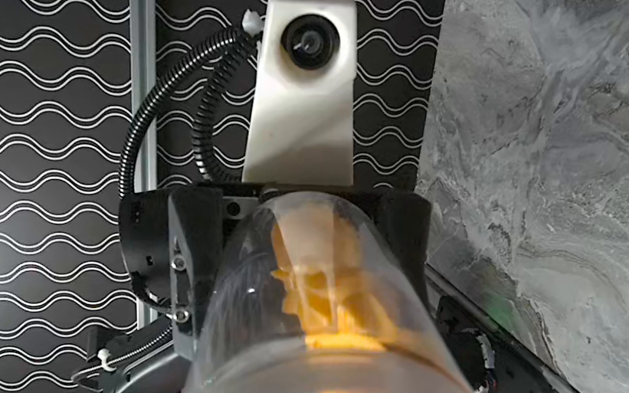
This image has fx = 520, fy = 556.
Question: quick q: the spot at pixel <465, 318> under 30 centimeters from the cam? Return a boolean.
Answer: False

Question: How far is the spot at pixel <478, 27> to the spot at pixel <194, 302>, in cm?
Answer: Approximately 56.3 centimeters.

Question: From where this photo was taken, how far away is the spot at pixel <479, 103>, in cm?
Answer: Approximately 62.9 centimeters.

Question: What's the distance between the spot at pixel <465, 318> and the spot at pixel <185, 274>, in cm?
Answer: Approximately 48.5 centimeters.

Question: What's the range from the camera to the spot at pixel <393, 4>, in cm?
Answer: Approximately 77.0 centimeters.

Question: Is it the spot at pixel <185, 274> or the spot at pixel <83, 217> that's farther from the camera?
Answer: The spot at pixel <83, 217>.

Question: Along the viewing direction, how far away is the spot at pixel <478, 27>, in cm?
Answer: Approximately 64.0 centimeters.

